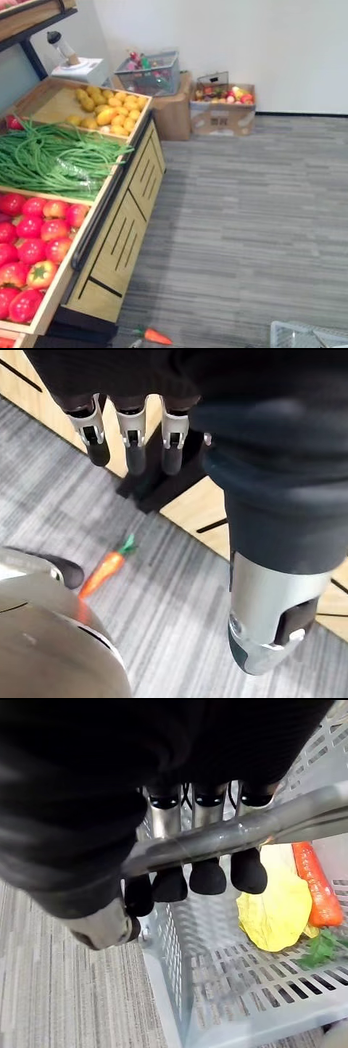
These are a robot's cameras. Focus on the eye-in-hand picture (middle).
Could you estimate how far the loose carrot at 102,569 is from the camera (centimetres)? 60.5 centimetres
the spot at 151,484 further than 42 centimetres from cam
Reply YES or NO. YES
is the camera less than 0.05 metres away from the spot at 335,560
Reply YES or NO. NO
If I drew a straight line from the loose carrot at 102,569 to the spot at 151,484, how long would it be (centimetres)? 25.0 centimetres
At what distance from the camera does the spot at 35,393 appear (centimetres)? 50.9 centimetres
